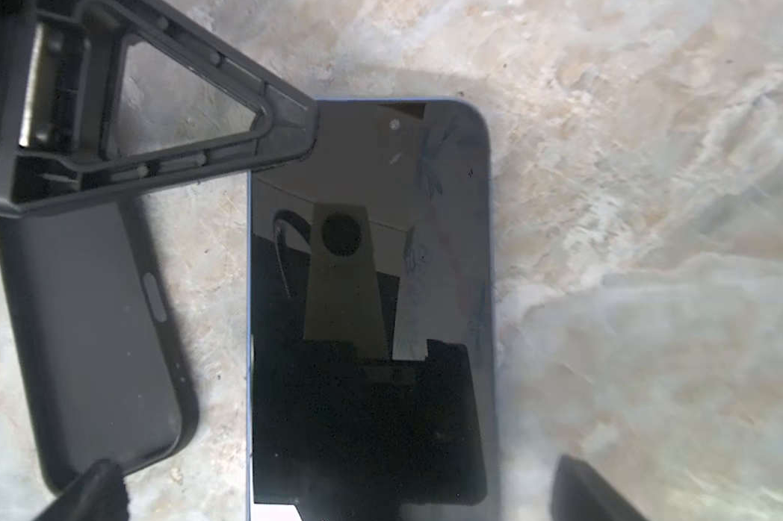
Where is the black case at column 96, row 334 relative to the phone in the image, left or right? Left.
With the phone as the reference, is the black case at column 96, row 334 down or up on screen? Up.
Quick check: if the gripper pushes 7 cm straight ahead, do the fingertips go beyond the black case at column 96, row 334? Nope.
